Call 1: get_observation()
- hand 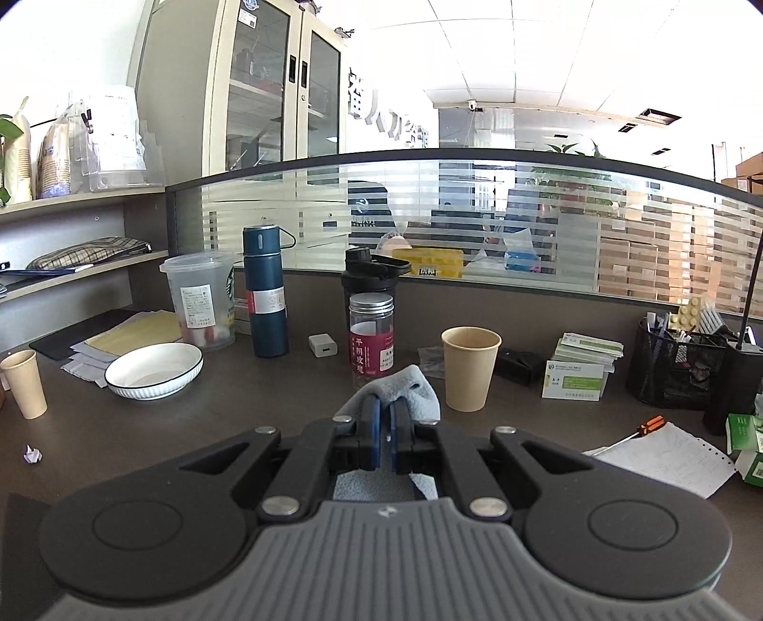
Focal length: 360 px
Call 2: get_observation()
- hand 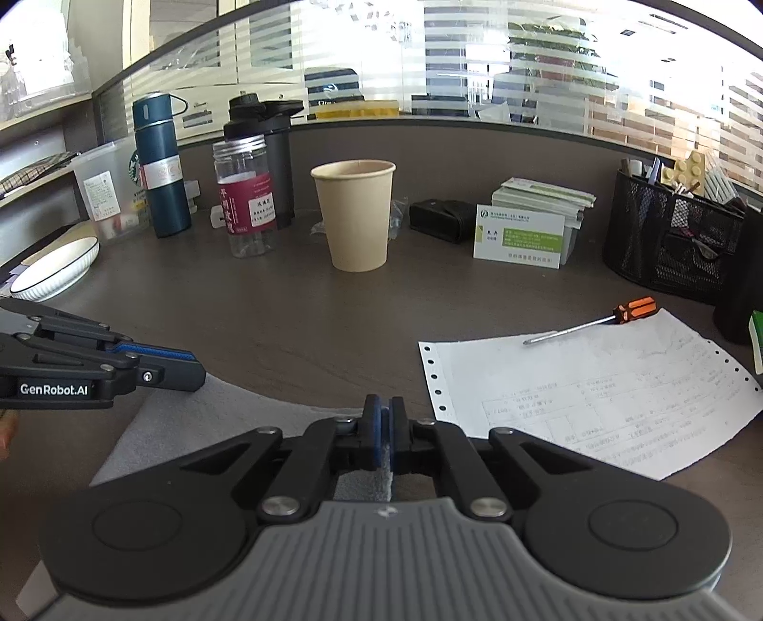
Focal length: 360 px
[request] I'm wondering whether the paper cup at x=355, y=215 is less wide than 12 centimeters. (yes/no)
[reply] yes
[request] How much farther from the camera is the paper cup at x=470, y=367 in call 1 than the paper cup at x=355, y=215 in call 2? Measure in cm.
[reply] 12.4 centimeters
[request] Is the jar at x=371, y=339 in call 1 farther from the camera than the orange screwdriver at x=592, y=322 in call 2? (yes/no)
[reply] yes
